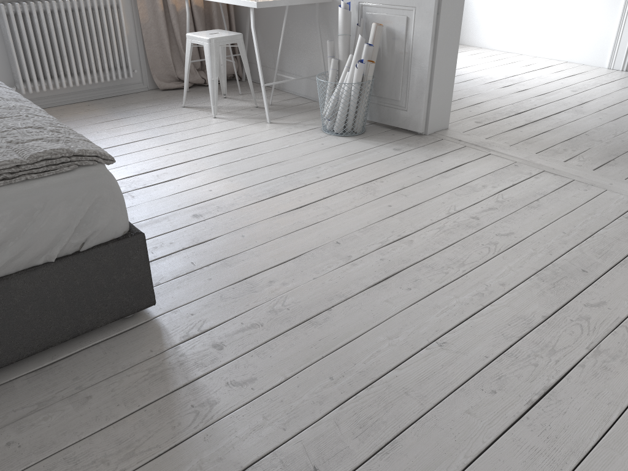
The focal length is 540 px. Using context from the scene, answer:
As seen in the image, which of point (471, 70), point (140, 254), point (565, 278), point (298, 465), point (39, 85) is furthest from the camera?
point (471, 70)

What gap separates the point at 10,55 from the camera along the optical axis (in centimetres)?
378

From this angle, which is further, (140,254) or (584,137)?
(584,137)

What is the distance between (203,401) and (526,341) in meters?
1.02

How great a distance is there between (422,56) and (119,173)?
191cm

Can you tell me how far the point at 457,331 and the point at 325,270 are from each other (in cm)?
57

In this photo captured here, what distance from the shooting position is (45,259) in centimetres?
154

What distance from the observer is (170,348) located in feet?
5.62

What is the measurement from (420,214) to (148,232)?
4.06 ft

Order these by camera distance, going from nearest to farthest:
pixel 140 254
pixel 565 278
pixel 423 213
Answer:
pixel 140 254
pixel 565 278
pixel 423 213

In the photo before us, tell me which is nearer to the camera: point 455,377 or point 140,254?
point 455,377

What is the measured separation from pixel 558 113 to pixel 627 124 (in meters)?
0.46

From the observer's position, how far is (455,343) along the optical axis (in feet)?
5.69

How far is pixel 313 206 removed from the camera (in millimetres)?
2620

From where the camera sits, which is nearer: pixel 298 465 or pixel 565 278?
pixel 298 465

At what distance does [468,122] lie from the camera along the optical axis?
381 centimetres

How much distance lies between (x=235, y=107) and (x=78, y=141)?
2.51 metres

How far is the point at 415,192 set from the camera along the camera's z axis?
276 cm

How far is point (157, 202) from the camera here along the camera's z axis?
2642 millimetres

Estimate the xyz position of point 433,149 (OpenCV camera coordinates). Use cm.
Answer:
(73, -51, 332)

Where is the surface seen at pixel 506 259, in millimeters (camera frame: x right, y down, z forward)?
(775, 103, 2193)

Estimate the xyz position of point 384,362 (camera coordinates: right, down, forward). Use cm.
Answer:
(22, 39, 166)

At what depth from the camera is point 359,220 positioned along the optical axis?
249 centimetres
